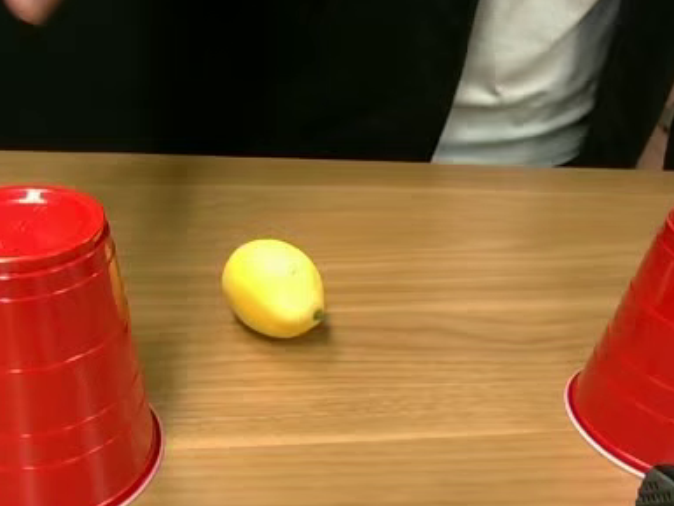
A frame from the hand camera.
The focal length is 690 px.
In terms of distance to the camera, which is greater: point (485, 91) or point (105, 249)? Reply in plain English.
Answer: That would be point (485, 91).
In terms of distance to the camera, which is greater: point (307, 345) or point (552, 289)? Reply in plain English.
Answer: That would be point (552, 289).
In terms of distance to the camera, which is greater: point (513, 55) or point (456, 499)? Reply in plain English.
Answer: That would be point (513, 55).
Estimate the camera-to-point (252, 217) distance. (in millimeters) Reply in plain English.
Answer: 512 mm or so.
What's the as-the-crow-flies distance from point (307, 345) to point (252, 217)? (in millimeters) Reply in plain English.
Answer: About 160 mm, straight-line.
